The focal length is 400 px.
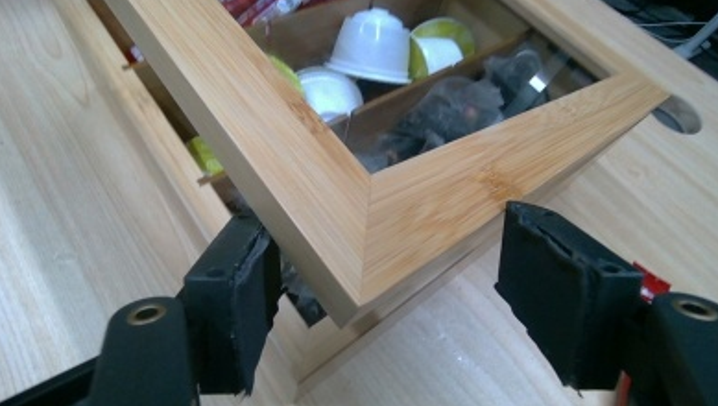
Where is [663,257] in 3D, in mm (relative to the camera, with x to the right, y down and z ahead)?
(200, 36, 263)

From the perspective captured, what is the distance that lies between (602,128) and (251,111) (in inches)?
5.85

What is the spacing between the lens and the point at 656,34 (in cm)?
162.6

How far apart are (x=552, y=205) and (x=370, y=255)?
22.6 cm

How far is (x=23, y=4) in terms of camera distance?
279mm

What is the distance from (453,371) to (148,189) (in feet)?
0.63

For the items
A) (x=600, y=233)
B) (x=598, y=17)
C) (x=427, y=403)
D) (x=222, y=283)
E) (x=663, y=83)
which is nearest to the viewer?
(x=222, y=283)

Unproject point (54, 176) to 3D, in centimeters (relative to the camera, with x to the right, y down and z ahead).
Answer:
(-16.8, -1.5, 21.9)

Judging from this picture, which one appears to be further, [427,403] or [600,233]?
[600,233]

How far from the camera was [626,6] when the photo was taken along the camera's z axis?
1.72 m

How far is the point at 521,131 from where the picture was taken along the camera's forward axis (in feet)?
0.47

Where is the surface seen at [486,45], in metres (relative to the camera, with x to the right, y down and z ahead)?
(0.083, -0.104, 0.263)

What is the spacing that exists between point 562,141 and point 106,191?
0.23 meters

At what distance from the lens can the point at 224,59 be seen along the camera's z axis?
10.2 centimetres

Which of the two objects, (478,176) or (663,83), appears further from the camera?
(663,83)

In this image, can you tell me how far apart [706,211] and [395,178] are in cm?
31.2

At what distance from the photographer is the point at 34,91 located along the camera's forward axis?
24.4cm

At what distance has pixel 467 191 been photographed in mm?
102

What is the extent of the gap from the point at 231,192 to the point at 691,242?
303mm

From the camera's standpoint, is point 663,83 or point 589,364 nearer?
point 589,364

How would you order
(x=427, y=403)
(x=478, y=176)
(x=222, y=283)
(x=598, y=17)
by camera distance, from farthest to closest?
(x=598, y=17), (x=427, y=403), (x=478, y=176), (x=222, y=283)

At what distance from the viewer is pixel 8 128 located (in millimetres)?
229

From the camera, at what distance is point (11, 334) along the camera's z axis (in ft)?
0.58
